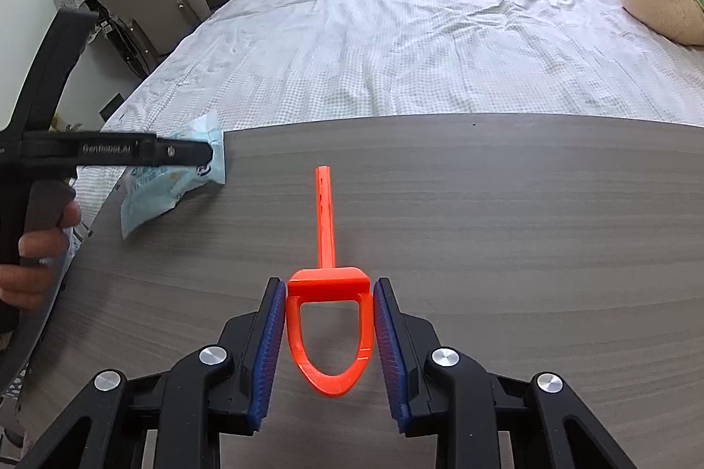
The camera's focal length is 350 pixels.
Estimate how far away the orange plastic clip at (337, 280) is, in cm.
12.2
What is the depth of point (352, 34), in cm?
58.0
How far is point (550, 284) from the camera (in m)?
0.15
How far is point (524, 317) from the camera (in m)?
0.14
